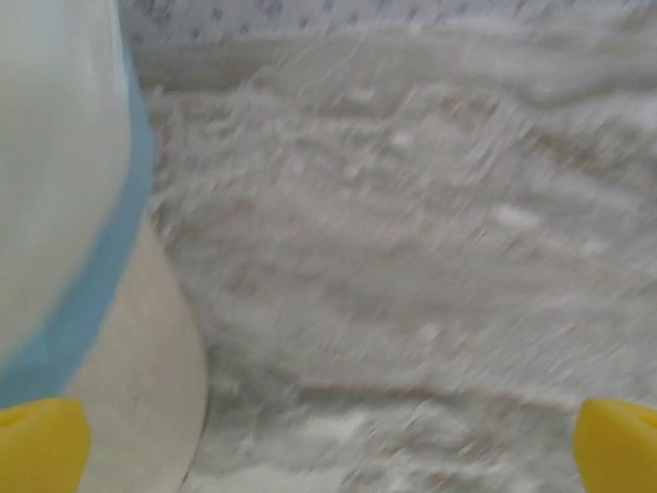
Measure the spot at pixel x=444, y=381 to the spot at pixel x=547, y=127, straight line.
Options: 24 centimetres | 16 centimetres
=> 24 centimetres
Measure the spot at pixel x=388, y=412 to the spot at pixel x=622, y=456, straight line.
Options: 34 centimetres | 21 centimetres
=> 21 centimetres
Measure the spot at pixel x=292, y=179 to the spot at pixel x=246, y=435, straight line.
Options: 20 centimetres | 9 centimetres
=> 20 centimetres
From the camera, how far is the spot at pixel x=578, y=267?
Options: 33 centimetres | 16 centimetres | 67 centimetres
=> 33 centimetres
